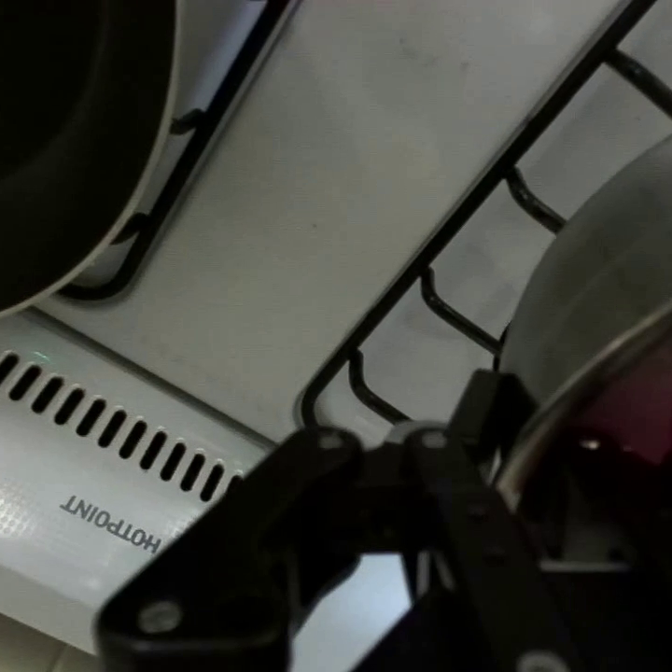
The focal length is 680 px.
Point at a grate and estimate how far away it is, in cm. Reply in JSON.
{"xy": [74, 404], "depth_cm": 32.6}
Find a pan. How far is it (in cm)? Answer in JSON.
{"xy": [28, 82], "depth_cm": 25.2}
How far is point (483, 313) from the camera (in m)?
0.337
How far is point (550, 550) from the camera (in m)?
0.131
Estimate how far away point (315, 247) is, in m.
0.315
